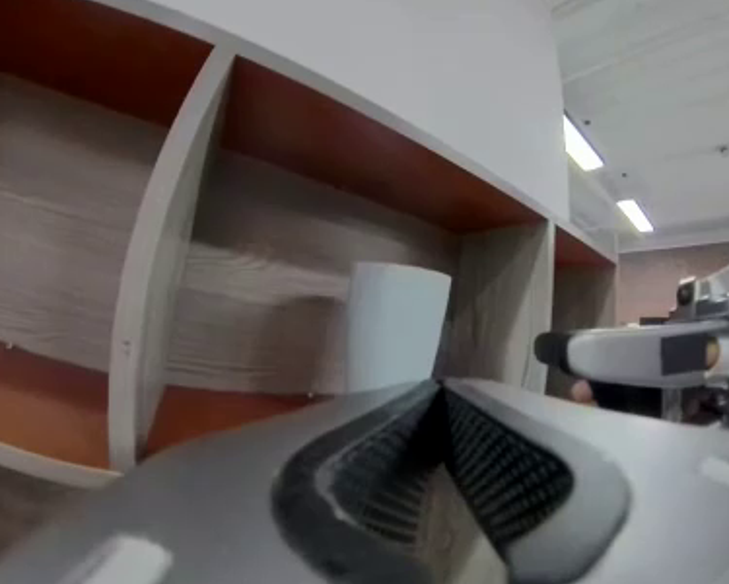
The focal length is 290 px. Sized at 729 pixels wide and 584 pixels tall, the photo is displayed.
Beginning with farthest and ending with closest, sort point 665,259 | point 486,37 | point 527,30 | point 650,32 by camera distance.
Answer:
point 665,259 → point 650,32 → point 527,30 → point 486,37

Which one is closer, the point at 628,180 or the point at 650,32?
the point at 650,32

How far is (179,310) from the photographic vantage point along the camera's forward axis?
0.23 m

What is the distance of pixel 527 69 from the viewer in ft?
1.56

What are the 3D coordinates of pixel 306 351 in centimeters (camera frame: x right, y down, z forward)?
(-5.5, 5.6, 28.3)

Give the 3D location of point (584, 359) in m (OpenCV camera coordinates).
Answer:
(0.108, 0.038, 0.122)

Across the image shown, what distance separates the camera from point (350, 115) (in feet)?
0.53

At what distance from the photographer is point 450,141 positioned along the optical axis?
0.37m

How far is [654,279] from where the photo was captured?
333.3 centimetres

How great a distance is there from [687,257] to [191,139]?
5.78 meters

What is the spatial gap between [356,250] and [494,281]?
0.523 ft

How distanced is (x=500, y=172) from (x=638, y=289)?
525.1 cm

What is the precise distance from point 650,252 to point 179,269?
5.77 metres

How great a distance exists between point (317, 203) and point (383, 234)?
0.08m

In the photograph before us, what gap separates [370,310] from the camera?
0.20 meters

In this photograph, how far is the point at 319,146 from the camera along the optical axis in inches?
8.24

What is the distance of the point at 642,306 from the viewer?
136.77 inches

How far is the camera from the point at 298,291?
277 mm

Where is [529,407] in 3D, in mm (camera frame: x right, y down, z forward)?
(46, 36, 76)

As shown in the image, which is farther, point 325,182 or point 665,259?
point 665,259

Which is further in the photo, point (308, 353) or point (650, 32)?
point (650, 32)

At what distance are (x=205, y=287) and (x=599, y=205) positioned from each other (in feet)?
14.66

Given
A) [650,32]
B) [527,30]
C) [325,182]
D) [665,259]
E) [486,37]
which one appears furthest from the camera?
[665,259]
